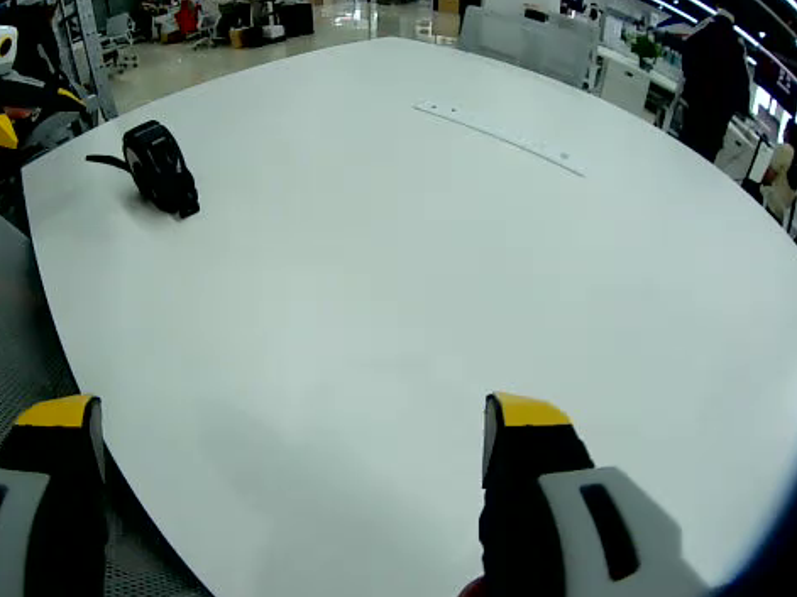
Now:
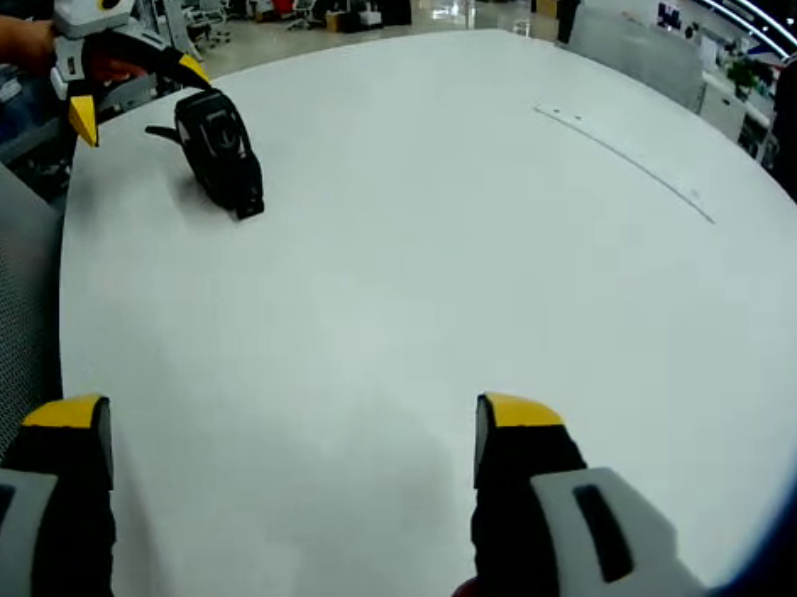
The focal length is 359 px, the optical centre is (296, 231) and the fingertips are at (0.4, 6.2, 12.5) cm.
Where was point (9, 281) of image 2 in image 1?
[5, 295]
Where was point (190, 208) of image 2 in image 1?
[138, 223]
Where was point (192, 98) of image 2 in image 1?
[137, 129]
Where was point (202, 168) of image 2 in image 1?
[149, 186]
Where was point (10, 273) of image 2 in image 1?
[4, 288]
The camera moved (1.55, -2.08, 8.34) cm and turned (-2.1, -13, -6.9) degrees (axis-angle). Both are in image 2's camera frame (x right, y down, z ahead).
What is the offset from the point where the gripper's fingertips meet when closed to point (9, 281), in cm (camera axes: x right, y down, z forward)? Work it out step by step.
In image 1: (5, 295)
Lens distortion: too large to triangulate
Depth by eye ≈ 21.0 cm
Right of the camera ≈ -22.3 cm
Down from the camera ≈ 3.8 cm
Offset = (right, down, depth) - fingertips = (-22.3, 3.8, 21.0) - (0.4, 6.2, 12.5) = (-22.7, -2.4, 8.5) cm
Would closing now pinch that exact spot? no
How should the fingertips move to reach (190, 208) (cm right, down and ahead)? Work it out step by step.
In image 1: (138, 223)
Lens distortion: too large to triangulate
Depth by eye ≈ 29.4 cm
Right of the camera ≈ -9.0 cm
Down from the camera ≈ -2.0 cm
Offset = (right, down, depth) - fingertips = (-9.0, -2.0, 29.4) - (0.4, 6.2, 12.5) = (-9.4, -8.2, 16.9) cm
Would closing now pinch that exact spot? no
